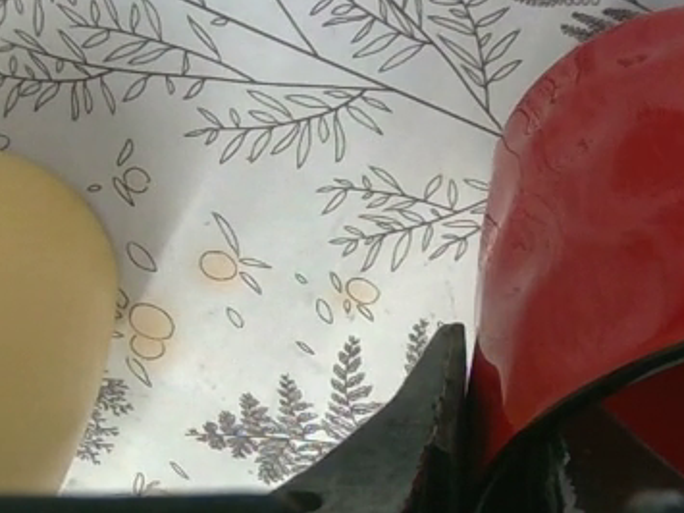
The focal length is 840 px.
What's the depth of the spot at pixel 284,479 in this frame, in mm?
234 mm

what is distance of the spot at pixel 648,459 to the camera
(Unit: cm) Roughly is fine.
8 cm

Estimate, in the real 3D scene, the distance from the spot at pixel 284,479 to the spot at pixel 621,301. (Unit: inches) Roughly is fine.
6 in

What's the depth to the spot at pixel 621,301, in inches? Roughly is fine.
4 in

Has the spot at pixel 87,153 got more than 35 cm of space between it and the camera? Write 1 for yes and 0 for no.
0

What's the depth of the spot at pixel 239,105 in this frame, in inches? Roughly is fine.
7 in

